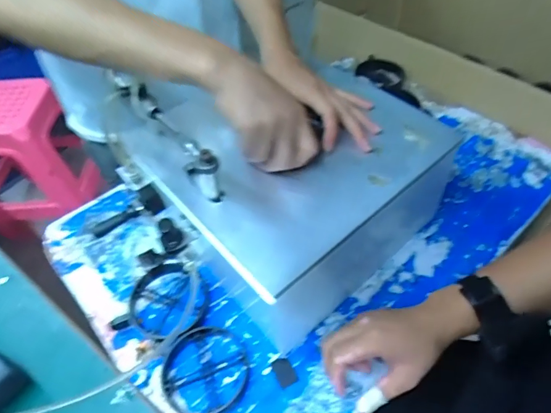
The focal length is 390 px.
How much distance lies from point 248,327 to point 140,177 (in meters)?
0.235

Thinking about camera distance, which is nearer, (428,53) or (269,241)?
(269,241)

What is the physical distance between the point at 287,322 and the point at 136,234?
0.273m

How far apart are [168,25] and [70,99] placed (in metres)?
0.348

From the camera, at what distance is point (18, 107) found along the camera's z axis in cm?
138.2

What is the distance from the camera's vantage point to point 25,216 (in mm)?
1527

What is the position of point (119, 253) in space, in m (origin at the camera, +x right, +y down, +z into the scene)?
(-0.229, 0.069, 0.592)

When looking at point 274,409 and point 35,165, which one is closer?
point 274,409

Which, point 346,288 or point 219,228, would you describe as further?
point 346,288

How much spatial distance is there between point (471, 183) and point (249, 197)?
392mm

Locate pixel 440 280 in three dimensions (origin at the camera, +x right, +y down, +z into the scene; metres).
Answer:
(0.220, 0.099, 0.515)

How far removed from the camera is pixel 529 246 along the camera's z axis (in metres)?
0.434

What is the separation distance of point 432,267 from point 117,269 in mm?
443

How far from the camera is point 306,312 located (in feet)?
1.647

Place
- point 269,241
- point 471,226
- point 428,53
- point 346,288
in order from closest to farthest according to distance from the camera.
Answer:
point 269,241, point 346,288, point 471,226, point 428,53

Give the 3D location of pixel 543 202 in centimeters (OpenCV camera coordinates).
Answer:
(40.1, -0.6, 57.1)

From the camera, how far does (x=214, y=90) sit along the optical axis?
0.388 metres

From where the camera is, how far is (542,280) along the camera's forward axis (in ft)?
1.365

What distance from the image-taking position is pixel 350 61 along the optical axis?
855 millimetres

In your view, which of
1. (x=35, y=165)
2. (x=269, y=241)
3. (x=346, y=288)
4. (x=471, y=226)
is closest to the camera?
(x=269, y=241)

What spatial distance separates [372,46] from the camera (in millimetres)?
846

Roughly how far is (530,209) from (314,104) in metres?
0.372

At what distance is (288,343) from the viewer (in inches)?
19.05
